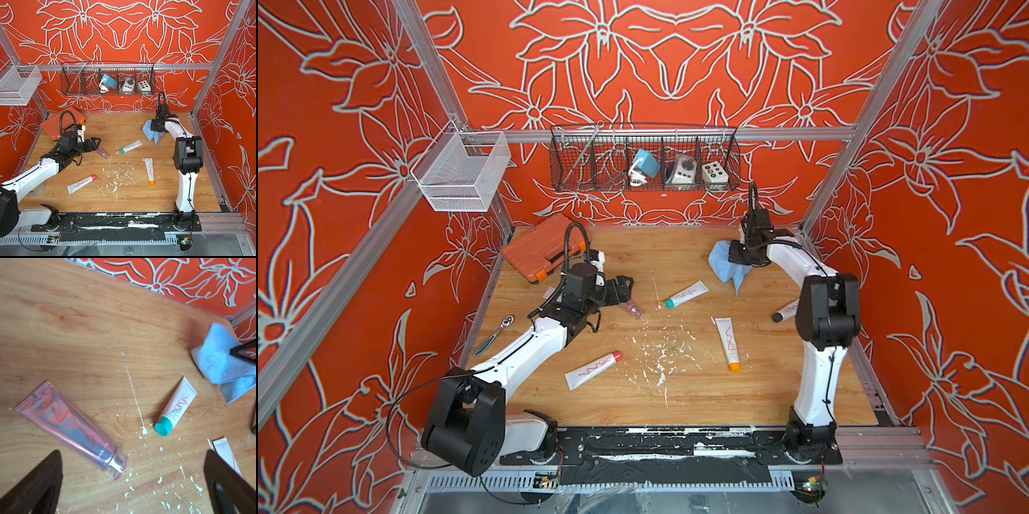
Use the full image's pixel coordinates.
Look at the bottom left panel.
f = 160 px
<question>What would you say the width of the teal tube @ <177, 406> is (centimetres)? No need to be exact. Return JSON.</question>
<answer>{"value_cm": 4}</answer>
<question>How far is it from the teal tube @ <177, 406> over to the pink tube @ <72, 426> (centimetres)? No need to be exact. Return JSON.</question>
<answer>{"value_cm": 20}</answer>
<question>Depth estimate for the pink tube @ <72, 426>, please. Answer in centimetres. No need to be exact. Return JSON.</question>
<answer>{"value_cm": 22}</answer>
